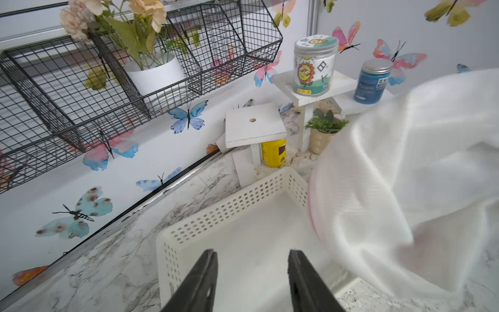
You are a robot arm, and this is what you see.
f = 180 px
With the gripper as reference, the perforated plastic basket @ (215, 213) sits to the left.
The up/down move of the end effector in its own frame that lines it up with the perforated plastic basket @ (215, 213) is 20.1 cm down.
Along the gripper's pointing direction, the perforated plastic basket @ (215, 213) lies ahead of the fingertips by 24.7 cm.
